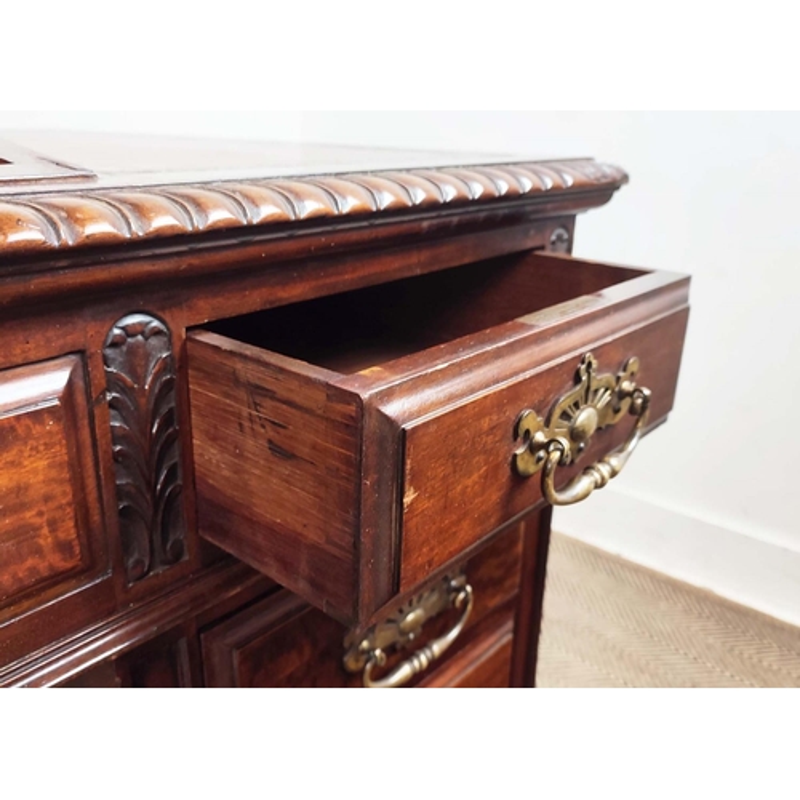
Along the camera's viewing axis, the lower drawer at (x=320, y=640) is 108.0 centimeters out.
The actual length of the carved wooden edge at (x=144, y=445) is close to 18.3 centimeters.
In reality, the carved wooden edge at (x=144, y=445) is 4.5 centimeters wide.
